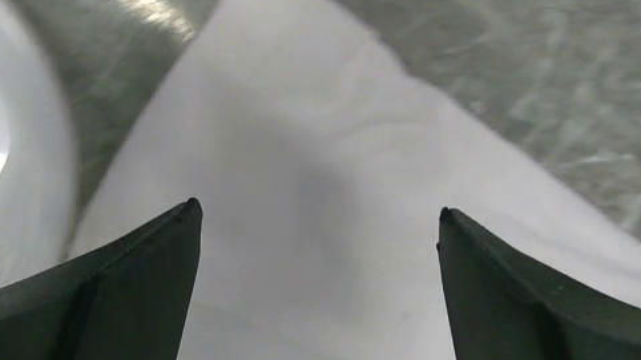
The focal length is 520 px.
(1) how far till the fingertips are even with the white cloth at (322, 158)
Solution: 78mm
